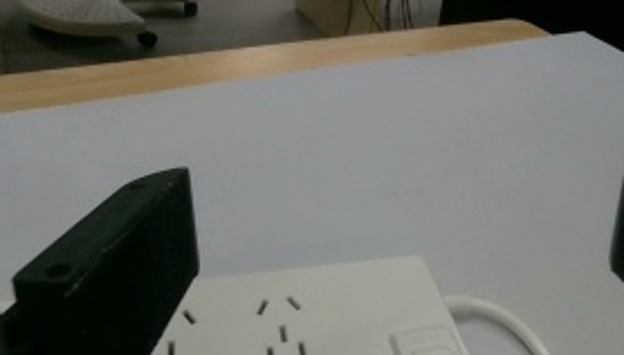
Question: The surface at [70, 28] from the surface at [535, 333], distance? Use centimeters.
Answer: They're about 175.9 cm apart.

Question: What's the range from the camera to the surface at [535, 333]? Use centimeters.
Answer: I'd estimate 24.3 cm.

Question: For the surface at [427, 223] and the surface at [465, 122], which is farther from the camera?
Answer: I'd go with the surface at [465, 122].

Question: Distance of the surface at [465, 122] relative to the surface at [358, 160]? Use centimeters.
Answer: 11.4 cm or so.

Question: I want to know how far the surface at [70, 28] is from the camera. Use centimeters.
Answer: That's 164.1 cm.

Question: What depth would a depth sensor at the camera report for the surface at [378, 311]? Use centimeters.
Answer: Estimated at 21.8 cm.

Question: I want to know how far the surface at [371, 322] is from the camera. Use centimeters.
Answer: 21.3 cm.

